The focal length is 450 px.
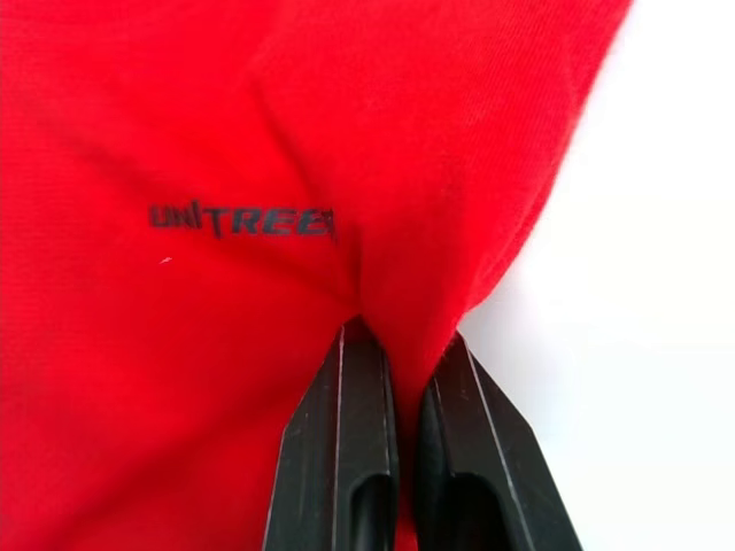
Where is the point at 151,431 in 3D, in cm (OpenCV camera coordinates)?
(-4.8, 3.5, 9.8)

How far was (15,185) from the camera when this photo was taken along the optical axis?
0.096 m

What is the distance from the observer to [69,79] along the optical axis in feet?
0.316

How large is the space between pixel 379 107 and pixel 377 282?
0.029 m

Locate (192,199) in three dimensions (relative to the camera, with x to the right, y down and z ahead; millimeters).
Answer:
(-37, -15, 94)

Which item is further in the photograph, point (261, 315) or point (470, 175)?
point (261, 315)

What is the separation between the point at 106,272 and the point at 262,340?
0.125ft

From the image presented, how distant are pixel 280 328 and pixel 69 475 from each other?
2.32 inches

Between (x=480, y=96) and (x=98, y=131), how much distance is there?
0.081m

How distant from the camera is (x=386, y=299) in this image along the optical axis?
0.237 feet

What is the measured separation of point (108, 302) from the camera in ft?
0.323

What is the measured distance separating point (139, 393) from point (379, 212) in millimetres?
68

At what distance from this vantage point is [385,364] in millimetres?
67

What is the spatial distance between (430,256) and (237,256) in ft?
0.150

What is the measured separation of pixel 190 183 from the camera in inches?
3.70

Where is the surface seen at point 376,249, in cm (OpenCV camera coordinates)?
(0.1, -0.4, 7.6)

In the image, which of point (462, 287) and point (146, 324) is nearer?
point (462, 287)

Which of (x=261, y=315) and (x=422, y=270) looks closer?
(x=422, y=270)

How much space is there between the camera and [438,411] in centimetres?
6.3

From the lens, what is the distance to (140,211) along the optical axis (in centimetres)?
9.7

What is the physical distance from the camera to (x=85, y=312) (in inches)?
3.87
